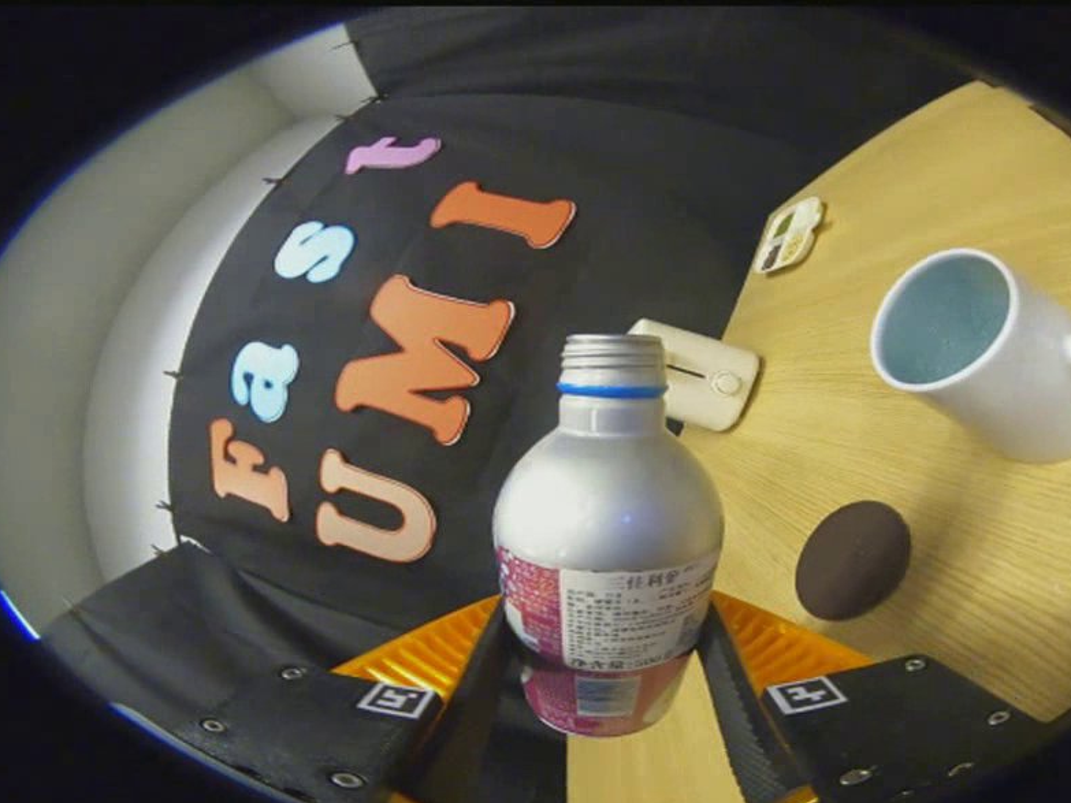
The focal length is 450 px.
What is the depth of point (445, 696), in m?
0.082
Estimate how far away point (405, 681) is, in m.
0.087
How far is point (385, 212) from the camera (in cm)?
71.8
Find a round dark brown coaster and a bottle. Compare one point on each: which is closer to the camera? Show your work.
Round dark brown coaster: pixel (852, 560), depth ≈ 26.5 cm
Bottle: pixel (607, 535), depth ≈ 9.9 cm
Depths: 9.9 < 26.5
Closer to the camera: bottle
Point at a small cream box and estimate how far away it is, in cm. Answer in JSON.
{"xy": [707, 385], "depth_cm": 49.4}
